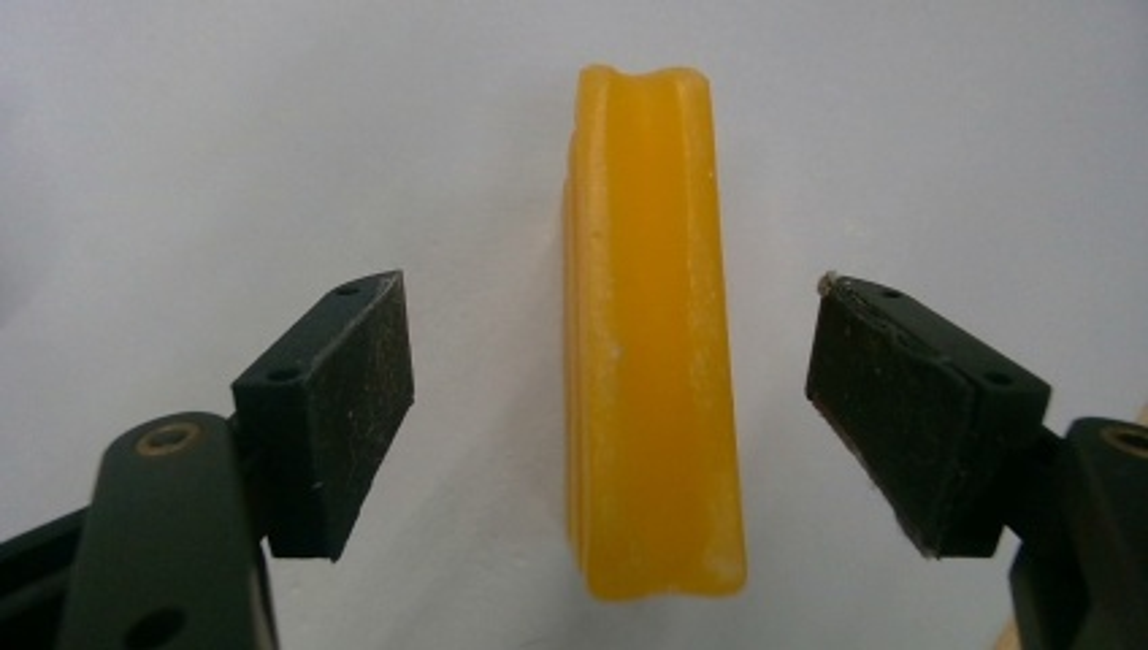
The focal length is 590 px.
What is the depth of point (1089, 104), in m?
0.21
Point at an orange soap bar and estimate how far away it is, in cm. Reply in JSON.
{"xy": [651, 440], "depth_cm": 11.0}
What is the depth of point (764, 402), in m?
0.18
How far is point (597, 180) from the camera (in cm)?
12.2
